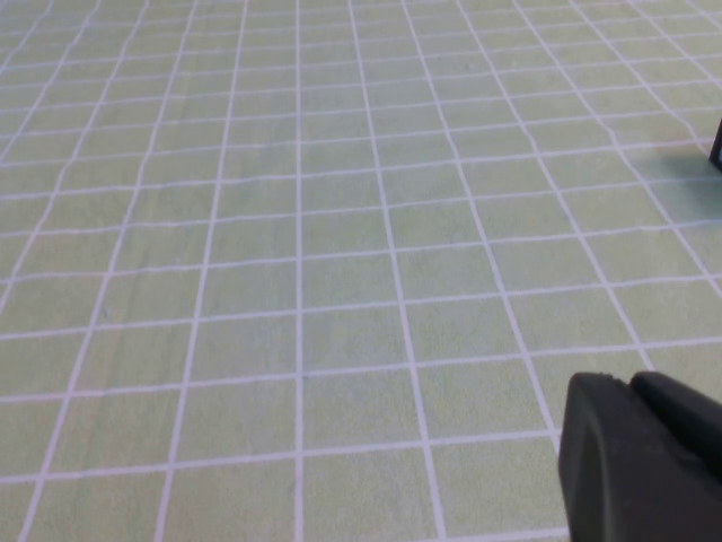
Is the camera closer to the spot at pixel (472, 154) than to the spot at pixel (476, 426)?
No
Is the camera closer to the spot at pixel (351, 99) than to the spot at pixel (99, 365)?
No
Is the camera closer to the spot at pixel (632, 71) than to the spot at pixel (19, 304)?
No
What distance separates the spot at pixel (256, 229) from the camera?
39 cm
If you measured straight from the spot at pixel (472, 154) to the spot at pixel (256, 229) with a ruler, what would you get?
15 cm
